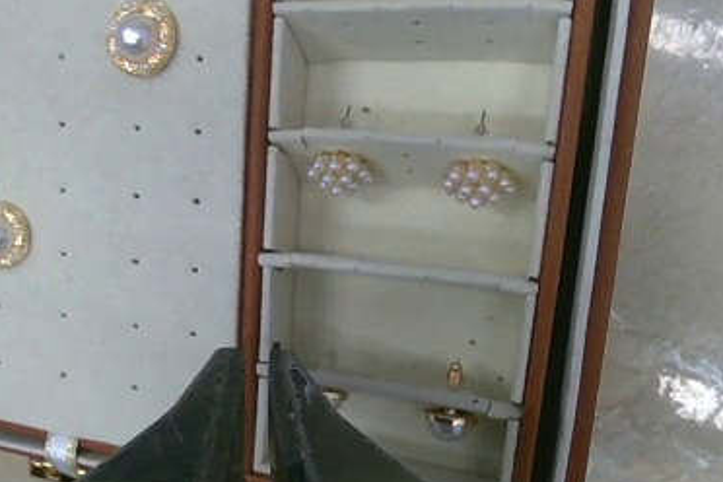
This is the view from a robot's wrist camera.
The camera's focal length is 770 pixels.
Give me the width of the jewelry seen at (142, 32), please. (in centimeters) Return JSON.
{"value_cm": 1.5}

